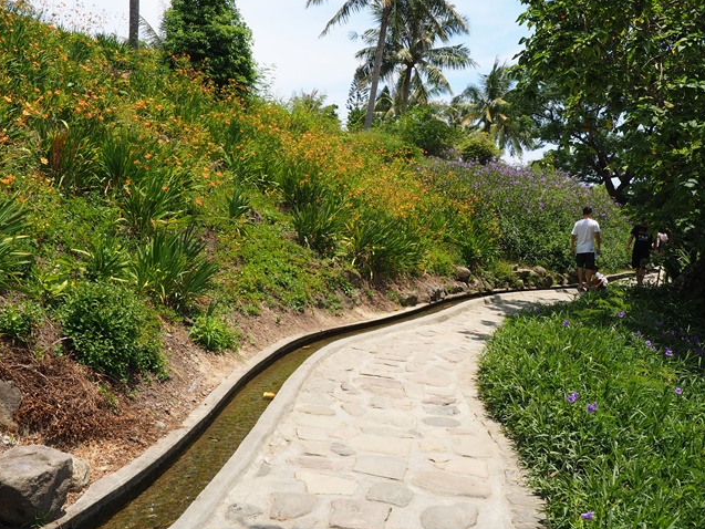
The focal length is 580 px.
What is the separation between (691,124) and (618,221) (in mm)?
15637

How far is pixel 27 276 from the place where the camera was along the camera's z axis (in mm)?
4714

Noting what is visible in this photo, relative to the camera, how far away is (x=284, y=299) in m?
8.14

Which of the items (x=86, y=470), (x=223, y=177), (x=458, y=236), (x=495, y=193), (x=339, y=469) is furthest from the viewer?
(x=495, y=193)

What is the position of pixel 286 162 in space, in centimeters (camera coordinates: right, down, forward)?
(-120, -185, 1049)

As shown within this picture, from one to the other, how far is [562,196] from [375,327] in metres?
11.2

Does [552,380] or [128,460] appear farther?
[552,380]

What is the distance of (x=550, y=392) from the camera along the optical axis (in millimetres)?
5060

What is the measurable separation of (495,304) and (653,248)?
4999mm

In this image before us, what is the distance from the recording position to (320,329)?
825 cm

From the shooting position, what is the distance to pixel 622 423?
4.43 m

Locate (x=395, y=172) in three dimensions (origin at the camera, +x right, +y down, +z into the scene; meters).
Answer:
(1.15, -2.46, 15.45)

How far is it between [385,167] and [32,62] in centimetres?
907

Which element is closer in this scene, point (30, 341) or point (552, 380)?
point (30, 341)

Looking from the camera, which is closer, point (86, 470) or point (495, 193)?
point (86, 470)

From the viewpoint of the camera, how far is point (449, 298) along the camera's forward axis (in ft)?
39.4

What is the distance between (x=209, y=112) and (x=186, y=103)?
1.72ft

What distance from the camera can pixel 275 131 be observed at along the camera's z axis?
39.0 feet

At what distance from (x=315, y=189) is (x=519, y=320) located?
14.2ft

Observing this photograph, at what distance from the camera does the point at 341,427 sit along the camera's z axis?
5.07 metres

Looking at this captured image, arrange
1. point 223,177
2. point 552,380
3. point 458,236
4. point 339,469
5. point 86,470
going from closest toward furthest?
point 86,470, point 339,469, point 552,380, point 223,177, point 458,236

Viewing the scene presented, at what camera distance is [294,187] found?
33.4 feet

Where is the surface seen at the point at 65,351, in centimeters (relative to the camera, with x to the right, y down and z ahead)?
(-220, 67, 442)
